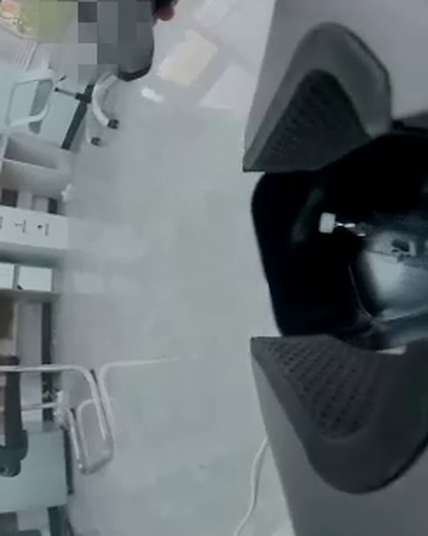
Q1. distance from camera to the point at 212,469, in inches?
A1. 24.8 inches.

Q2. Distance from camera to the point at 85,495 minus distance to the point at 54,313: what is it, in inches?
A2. -31.4 inches.

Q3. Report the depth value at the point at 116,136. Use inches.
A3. 52.4 inches.

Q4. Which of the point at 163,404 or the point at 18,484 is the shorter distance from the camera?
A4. The point at 163,404.

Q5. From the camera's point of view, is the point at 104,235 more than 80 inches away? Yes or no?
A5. No.

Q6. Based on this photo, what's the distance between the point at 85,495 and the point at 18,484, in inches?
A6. 17.3 inches.

